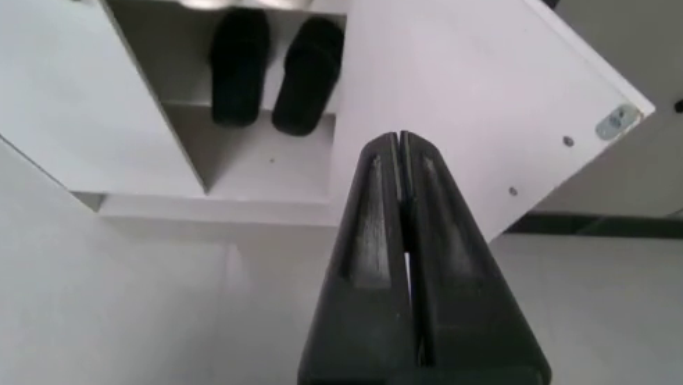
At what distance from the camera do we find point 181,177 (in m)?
0.854

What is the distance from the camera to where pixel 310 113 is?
0.750 m

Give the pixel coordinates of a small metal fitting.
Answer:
(611,123)

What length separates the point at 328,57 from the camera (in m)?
0.753

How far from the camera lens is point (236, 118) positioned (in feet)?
2.374

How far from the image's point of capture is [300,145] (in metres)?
0.971
